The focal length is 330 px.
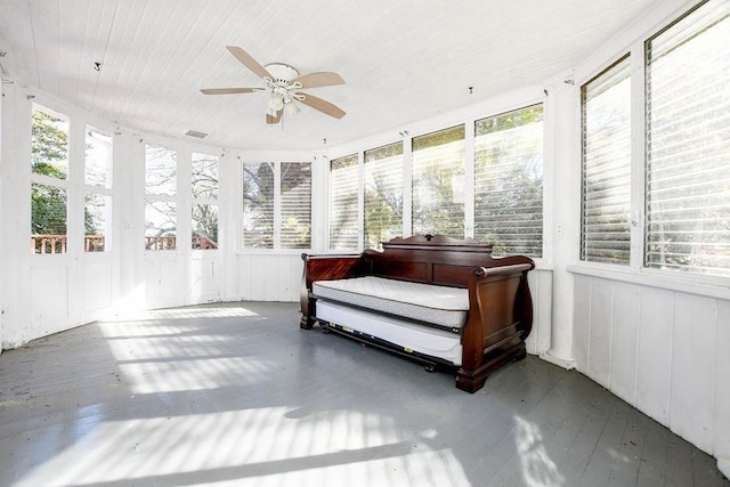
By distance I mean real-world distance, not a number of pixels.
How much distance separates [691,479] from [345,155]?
15.8ft

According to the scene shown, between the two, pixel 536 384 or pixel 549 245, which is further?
pixel 549 245

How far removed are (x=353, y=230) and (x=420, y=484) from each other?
3882 mm

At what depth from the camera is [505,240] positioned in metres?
3.34

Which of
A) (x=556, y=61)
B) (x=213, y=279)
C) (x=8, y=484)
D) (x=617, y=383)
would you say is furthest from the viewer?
(x=213, y=279)

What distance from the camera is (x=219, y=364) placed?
2.77m

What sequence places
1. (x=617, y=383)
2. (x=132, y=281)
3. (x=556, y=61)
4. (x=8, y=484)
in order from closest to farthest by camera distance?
(x=8, y=484)
(x=617, y=383)
(x=556, y=61)
(x=132, y=281)

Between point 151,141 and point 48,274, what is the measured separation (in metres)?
2.20

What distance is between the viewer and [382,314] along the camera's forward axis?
2.98m

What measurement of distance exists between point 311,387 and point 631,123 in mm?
2846

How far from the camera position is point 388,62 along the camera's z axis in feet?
9.06

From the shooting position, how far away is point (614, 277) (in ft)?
7.42

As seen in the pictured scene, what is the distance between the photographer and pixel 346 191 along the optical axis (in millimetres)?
5203

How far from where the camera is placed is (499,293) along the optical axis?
2633 mm

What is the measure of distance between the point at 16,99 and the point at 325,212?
144 inches

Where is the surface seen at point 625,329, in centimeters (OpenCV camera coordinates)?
(174, 57, 220)

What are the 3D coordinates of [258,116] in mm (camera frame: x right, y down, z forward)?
(-1322, -1569, 4082)

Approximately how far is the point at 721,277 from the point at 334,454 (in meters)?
2.10

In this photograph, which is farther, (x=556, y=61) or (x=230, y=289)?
(x=230, y=289)

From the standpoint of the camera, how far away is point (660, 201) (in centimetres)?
200

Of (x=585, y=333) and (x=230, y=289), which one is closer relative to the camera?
(x=585, y=333)

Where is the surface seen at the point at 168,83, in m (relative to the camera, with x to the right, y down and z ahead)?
(-1.92, -1.56, 3.21)

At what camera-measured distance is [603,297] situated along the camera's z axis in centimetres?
242
